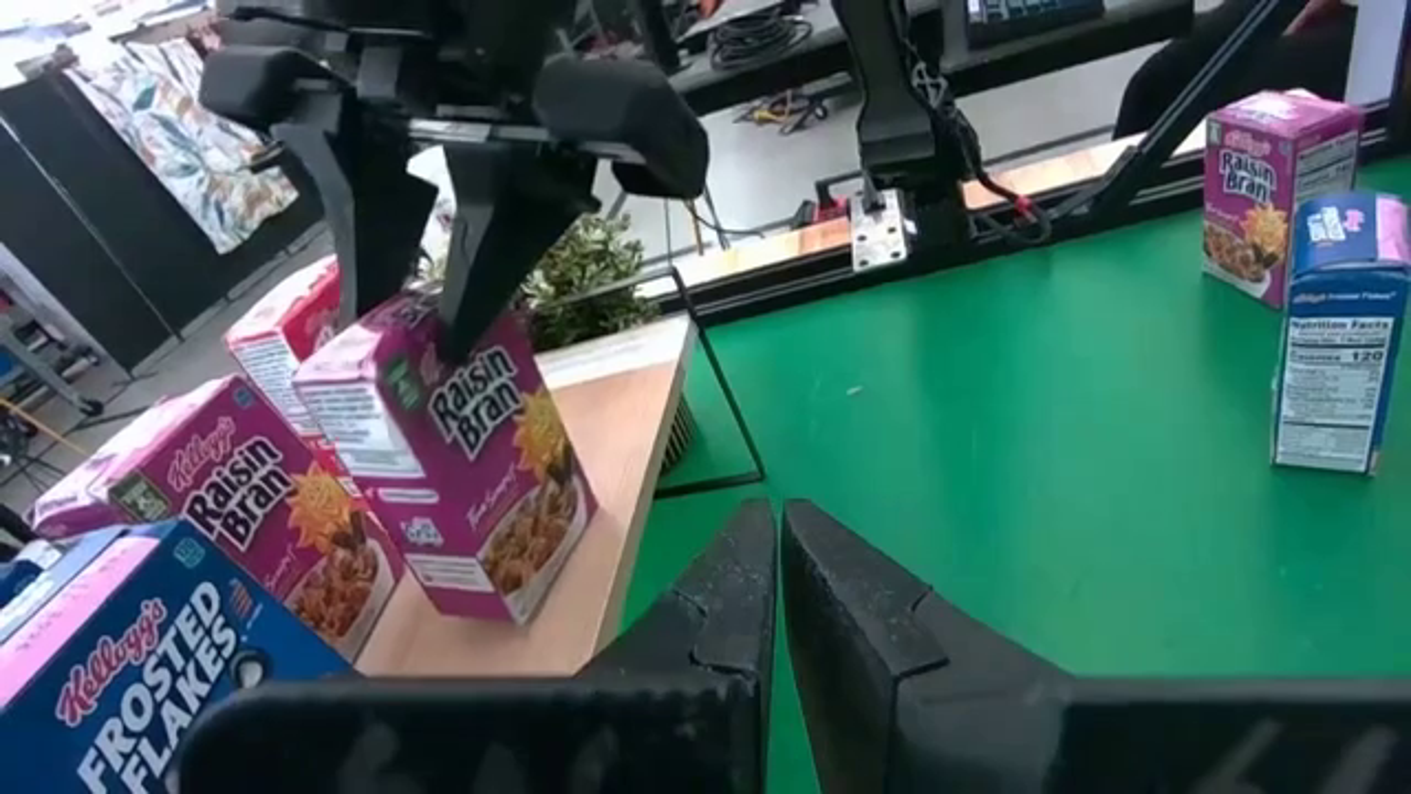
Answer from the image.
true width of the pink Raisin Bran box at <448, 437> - 3in
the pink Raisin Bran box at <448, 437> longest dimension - 5in
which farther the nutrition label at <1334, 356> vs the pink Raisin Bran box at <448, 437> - The nutrition label
